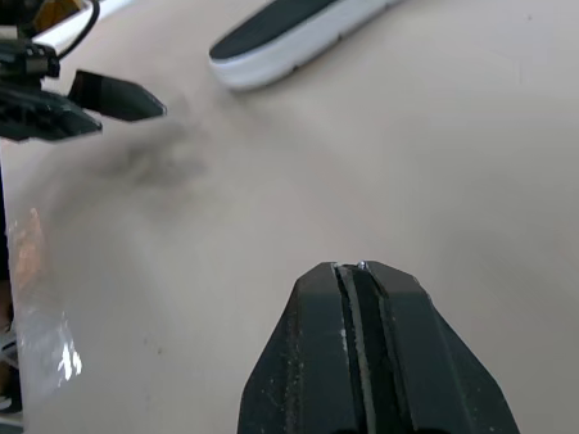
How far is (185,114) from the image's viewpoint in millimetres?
365

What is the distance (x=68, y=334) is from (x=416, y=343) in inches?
9.19

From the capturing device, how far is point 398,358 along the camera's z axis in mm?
64

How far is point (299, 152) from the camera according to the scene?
285 millimetres

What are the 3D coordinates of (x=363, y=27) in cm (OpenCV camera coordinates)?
(5.1, -13.1, 34.8)

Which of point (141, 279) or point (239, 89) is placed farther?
point (239, 89)

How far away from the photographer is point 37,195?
36.5 centimetres

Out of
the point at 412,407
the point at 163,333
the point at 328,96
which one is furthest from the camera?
the point at 328,96

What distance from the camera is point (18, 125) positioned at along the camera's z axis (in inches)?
13.02

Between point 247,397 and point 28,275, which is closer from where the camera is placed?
point 247,397

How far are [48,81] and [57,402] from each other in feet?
1.16

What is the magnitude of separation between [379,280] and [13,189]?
0.38 metres

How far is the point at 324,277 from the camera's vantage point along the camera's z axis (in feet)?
0.26

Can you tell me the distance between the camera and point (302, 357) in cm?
6.3

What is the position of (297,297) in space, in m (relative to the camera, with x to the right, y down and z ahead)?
(0.001, 0.012, 0.075)

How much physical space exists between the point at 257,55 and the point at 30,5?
0.473 ft

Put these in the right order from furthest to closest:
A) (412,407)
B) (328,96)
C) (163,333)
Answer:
(328,96), (163,333), (412,407)

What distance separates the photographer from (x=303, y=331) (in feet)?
0.22

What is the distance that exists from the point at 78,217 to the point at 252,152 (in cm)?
12.1

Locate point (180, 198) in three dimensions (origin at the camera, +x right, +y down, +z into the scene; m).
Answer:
(-0.064, -0.011, 0.299)

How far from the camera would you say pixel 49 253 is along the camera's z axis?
311mm

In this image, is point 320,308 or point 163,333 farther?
point 163,333
